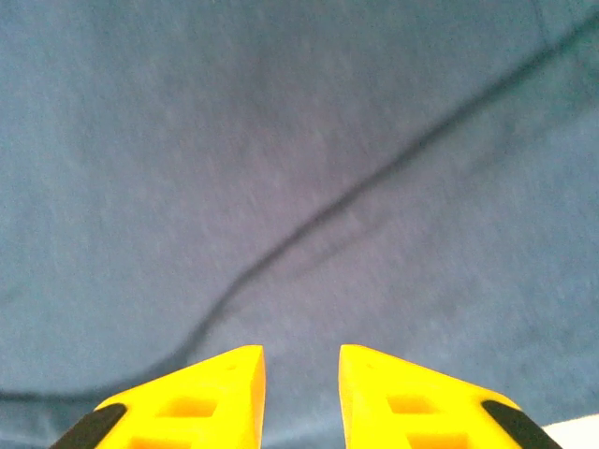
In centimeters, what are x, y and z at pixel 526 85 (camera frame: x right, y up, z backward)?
(6.7, 4.1, -10.5)

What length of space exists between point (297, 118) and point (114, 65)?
6.7 centimetres

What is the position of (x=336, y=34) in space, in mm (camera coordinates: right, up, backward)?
(12, 58, -110)

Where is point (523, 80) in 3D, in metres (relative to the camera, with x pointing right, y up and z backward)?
(0.066, 0.042, -0.105)

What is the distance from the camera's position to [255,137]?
128mm

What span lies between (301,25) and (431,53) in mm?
40

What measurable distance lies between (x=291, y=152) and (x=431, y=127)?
4.6 centimetres

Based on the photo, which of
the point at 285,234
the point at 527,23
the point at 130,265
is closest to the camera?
the point at 527,23

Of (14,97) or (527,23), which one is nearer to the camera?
(527,23)

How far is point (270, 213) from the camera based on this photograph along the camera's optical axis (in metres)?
0.14

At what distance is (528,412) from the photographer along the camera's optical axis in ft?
0.50

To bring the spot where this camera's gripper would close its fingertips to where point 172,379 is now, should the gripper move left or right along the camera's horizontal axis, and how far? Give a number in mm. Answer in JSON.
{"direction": "left", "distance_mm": 26}

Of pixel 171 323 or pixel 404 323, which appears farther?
pixel 171 323

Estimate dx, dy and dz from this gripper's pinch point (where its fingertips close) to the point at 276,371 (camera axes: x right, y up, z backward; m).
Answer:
(-0.010, -0.033, -0.078)

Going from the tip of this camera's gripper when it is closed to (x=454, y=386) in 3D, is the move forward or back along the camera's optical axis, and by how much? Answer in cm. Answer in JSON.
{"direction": "back", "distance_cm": 2.5}

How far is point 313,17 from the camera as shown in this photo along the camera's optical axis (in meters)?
0.11

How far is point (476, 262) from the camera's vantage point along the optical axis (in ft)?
0.43

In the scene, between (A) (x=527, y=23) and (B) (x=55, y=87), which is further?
(B) (x=55, y=87)

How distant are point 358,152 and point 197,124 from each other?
0.06m

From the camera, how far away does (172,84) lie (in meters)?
0.13

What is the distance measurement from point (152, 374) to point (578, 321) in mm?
191

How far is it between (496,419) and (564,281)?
93 millimetres

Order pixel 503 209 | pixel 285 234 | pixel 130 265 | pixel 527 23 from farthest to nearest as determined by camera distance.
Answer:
pixel 130 265
pixel 285 234
pixel 503 209
pixel 527 23

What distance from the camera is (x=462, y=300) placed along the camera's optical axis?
0.14 m

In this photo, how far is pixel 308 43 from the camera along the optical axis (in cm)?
11.2

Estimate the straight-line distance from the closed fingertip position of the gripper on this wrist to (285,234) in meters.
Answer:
0.06

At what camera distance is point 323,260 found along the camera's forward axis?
0.466 feet
